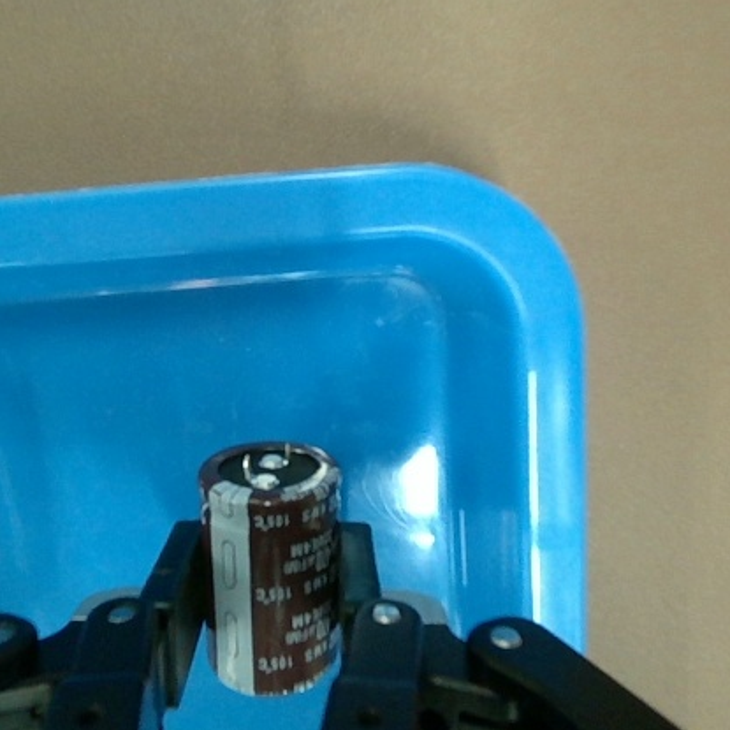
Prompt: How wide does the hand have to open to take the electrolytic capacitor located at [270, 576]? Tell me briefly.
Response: The electrolytic capacitor located at [270, 576]: about 2.7 centimeters.

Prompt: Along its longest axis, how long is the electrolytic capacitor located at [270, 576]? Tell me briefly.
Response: Somewhere around 5.2 centimeters.

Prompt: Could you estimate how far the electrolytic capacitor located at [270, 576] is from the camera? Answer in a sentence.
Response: The camera is 13.7 centimeters from the electrolytic capacitor located at [270, 576].

